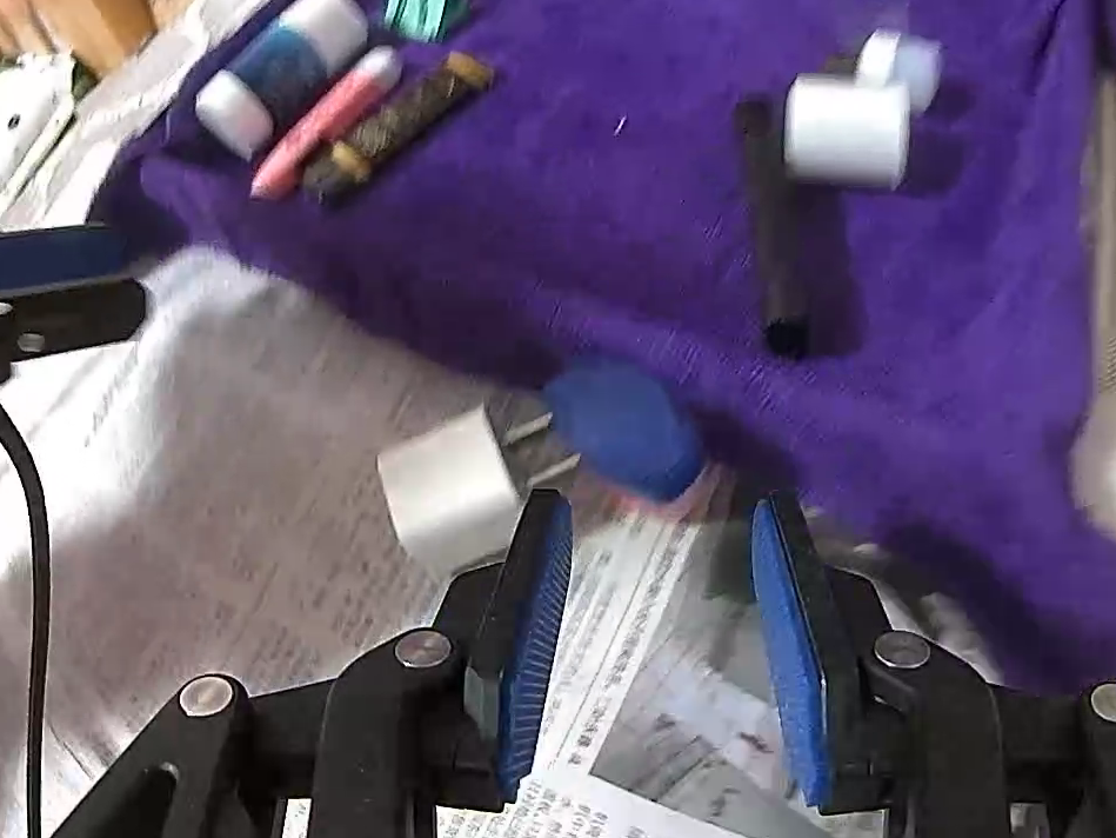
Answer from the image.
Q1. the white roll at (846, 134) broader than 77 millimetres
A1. no

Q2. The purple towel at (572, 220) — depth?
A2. 209 millimetres.

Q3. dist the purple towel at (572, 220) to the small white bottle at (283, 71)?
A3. I get 148 millimetres.

